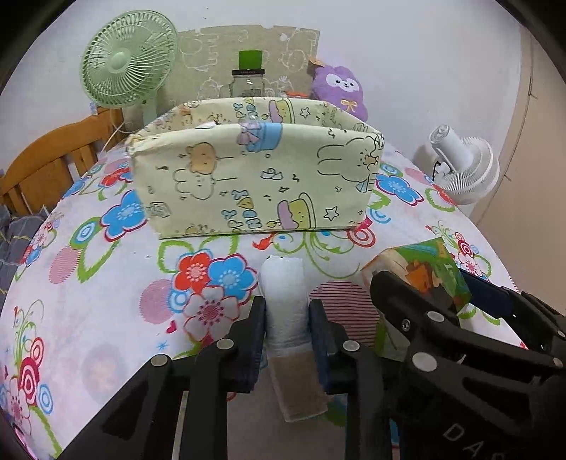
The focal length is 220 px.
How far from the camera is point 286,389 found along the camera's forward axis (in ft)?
0.316

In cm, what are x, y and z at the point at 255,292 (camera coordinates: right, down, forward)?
(-2.2, 3.3, 15.4)

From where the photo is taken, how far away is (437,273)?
106 millimetres

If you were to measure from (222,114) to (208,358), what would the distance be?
26.5cm

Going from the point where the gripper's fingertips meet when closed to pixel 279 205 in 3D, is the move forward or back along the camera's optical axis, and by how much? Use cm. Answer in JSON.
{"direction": "forward", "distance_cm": 4.0}

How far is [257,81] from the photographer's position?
35.8 centimetres

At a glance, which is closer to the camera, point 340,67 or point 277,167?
point 277,167

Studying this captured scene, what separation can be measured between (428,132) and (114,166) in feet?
3.192

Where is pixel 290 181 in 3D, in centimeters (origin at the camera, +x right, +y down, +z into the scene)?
(0.4, -4.9, 15.6)

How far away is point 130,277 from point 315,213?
16.9cm

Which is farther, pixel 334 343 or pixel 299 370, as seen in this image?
pixel 299 370

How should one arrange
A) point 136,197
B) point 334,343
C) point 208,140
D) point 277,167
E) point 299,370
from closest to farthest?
point 334,343, point 299,370, point 208,140, point 277,167, point 136,197

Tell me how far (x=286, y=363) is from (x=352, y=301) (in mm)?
75

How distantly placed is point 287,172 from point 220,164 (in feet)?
0.155

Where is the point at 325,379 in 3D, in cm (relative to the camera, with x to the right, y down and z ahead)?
(1.4, 4.6, 6.5)

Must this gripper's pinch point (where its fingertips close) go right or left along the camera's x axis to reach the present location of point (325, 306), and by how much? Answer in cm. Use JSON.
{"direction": "right", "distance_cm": 2.9}

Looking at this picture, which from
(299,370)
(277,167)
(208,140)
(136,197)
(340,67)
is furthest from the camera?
(340,67)

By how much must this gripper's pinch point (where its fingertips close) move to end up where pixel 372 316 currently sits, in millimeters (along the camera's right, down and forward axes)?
(63, 15, 13)

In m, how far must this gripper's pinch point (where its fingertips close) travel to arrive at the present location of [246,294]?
0.035

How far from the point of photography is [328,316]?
144 mm

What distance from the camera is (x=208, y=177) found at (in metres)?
0.140

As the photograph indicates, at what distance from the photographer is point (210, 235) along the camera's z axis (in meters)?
0.189

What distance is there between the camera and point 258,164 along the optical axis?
0.141 m

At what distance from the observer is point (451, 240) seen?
21.4cm

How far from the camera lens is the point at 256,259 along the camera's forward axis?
0.174 m

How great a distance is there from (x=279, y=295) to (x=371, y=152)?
12.1 centimetres

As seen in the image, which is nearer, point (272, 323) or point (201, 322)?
point (272, 323)
